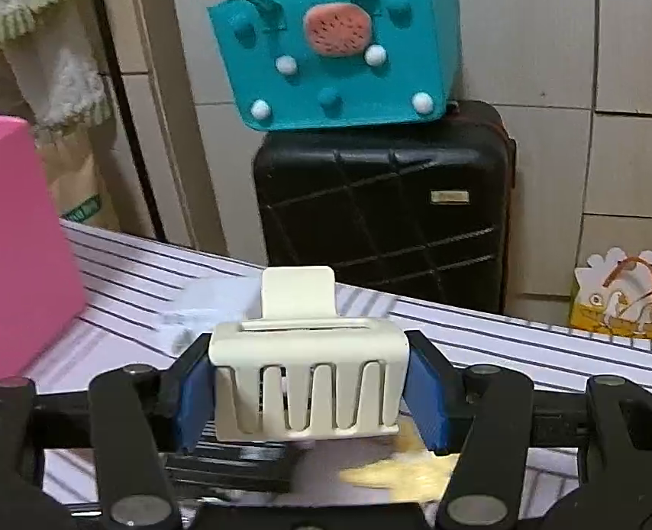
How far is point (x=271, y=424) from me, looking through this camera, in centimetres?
12.8 centimetres

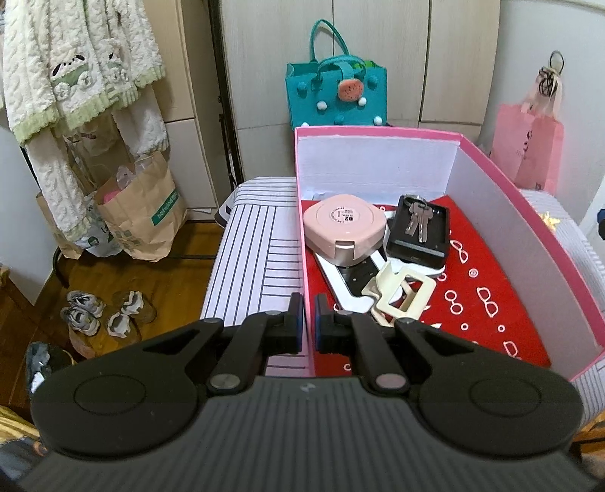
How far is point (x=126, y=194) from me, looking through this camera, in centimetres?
77.7 centimetres

